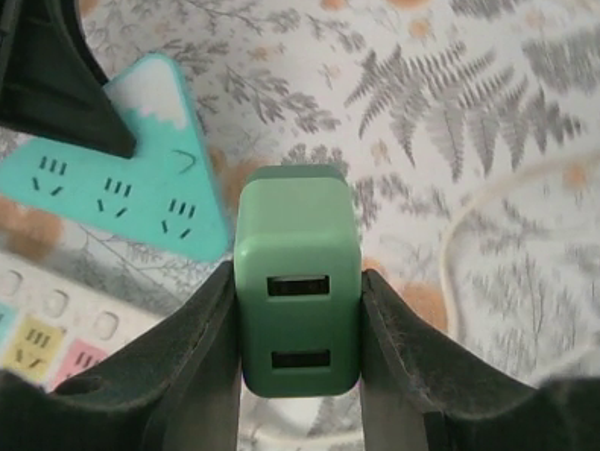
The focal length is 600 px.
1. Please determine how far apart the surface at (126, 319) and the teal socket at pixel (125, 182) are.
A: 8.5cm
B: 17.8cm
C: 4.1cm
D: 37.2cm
A
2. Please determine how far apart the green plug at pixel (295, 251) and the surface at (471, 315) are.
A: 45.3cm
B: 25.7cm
B
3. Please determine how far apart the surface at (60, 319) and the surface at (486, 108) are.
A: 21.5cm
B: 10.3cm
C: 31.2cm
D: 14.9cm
C
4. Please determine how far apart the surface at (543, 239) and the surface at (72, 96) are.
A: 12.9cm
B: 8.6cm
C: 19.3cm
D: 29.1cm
D
